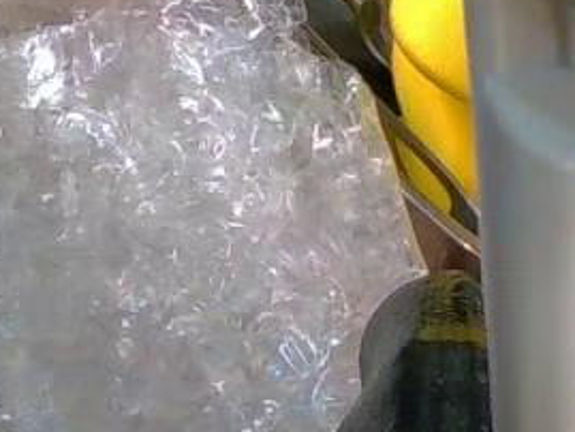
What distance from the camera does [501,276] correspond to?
5.4 centimetres

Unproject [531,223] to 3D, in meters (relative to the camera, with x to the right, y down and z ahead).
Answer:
(0.015, 0.000, 0.053)

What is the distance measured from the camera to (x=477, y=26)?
5.6cm

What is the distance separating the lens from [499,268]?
54 mm

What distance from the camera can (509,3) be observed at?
5.5 cm

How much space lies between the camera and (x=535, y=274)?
2.07 inches

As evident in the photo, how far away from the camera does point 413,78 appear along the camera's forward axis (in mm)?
196

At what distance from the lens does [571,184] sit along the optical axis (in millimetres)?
54

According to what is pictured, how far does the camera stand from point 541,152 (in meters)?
0.054

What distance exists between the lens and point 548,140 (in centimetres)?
5.5
